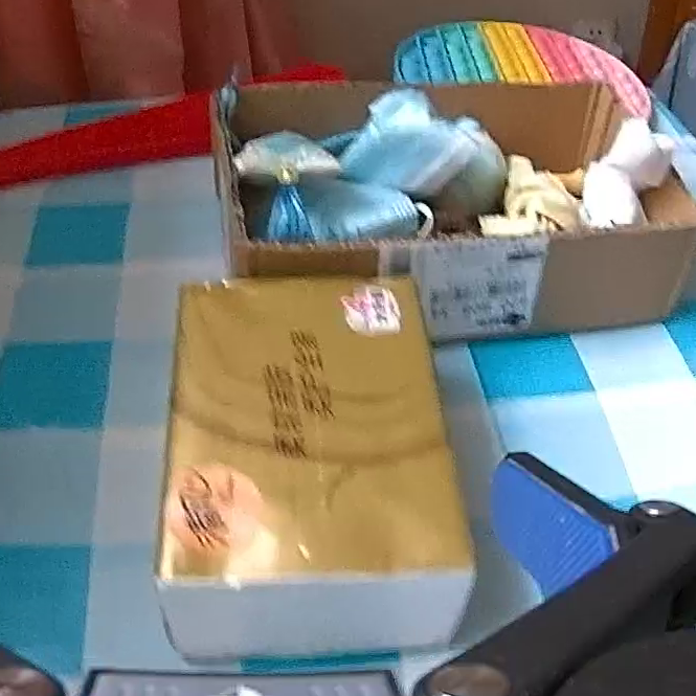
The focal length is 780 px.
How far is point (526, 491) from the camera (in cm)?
12.1
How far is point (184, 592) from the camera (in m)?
0.213
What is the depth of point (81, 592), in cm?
26.9
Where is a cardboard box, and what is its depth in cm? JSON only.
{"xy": [314, 528], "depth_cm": 22.0}
